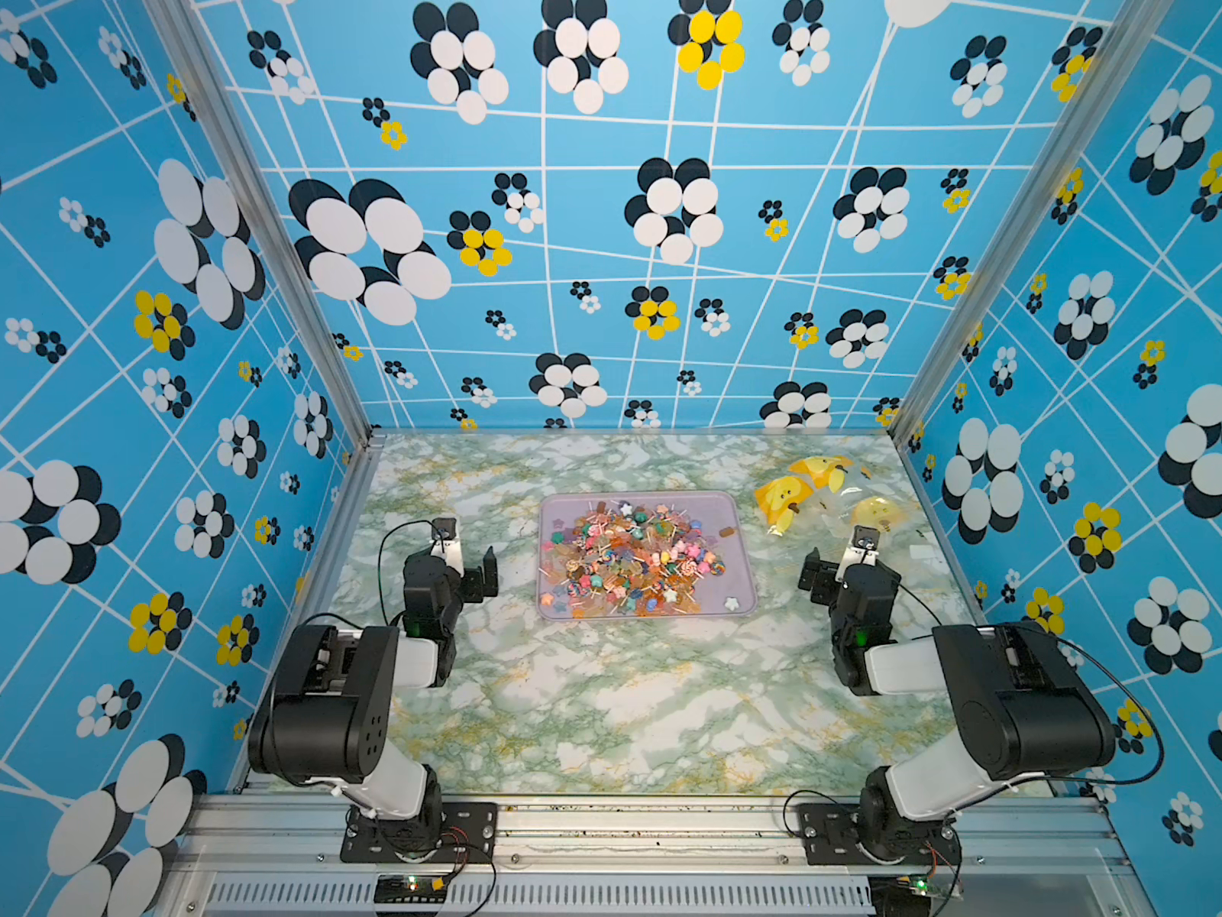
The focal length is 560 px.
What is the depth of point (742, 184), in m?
0.875
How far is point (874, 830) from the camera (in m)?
0.674
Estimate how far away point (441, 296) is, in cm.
103.0
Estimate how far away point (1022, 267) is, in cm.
91.8
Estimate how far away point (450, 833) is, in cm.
74.7
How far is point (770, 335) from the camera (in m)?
1.091
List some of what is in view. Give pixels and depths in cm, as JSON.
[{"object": "aluminium front rail", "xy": [551, 858], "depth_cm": 74.1}]
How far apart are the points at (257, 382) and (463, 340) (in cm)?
36.3
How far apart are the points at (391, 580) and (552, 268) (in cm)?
61.9
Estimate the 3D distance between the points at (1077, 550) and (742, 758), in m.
0.568
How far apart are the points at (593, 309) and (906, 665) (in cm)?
76.0
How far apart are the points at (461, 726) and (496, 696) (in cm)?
6.6
